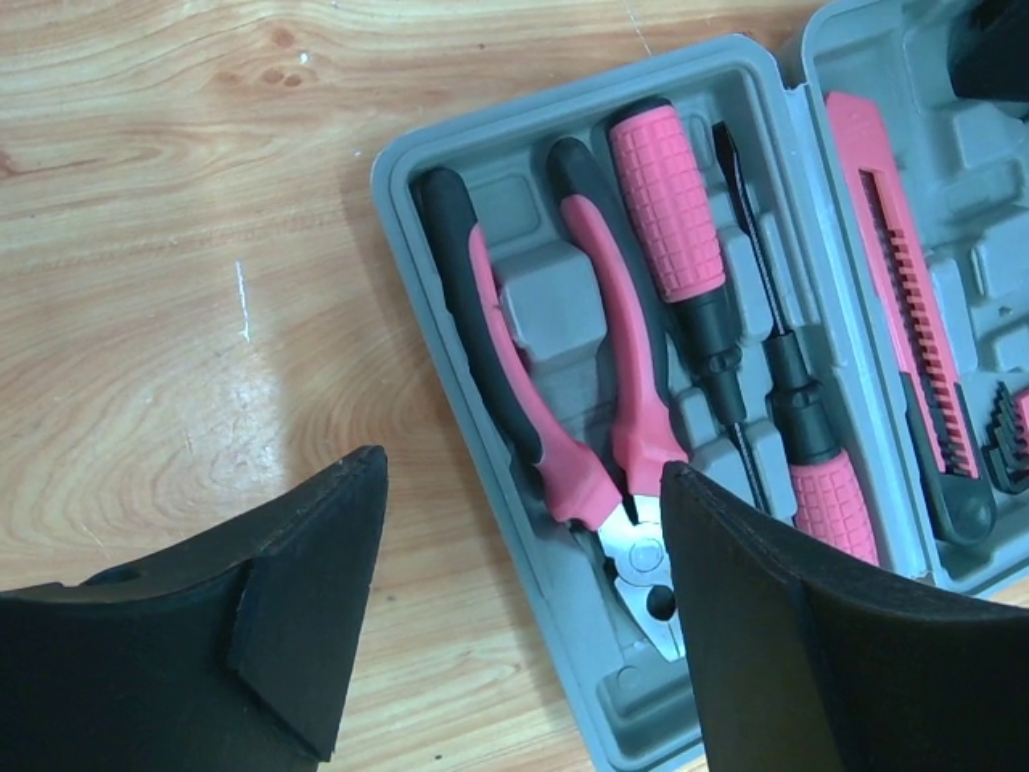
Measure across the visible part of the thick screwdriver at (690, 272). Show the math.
Actual span ~ 12.5 cm
Edge pixels: (635, 105), (768, 502)
Span in the image = sqrt((768 - 635)**2 + (502 - 105)**2) = 419 px
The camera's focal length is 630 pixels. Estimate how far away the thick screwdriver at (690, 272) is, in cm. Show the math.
Depth = focal length * actual span / span in the image = 630 * 12.5 / 419 = 18.8 cm
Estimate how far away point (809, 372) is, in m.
0.196
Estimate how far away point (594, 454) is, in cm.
18.9
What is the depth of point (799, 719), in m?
0.073
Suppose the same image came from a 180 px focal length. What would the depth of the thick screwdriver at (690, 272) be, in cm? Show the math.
Depth = focal length * actual span / span in the image = 180 * 12.5 / 419 = 5.4 cm
